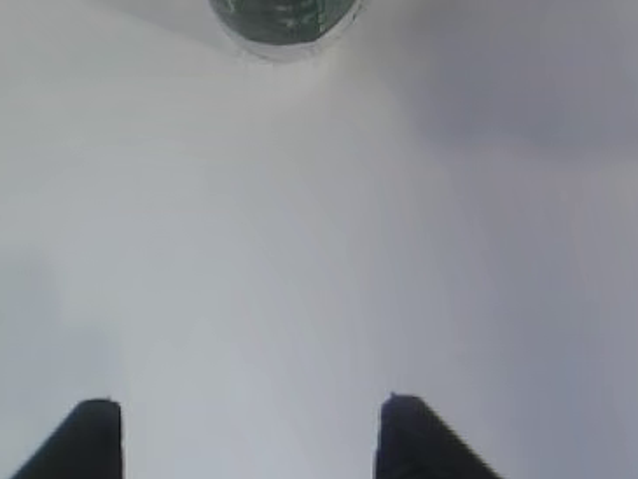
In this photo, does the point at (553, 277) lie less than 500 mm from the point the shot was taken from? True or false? true
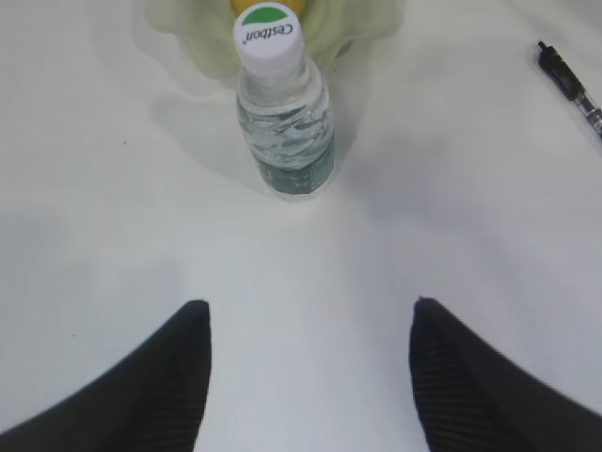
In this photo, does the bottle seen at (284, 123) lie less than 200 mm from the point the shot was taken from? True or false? false
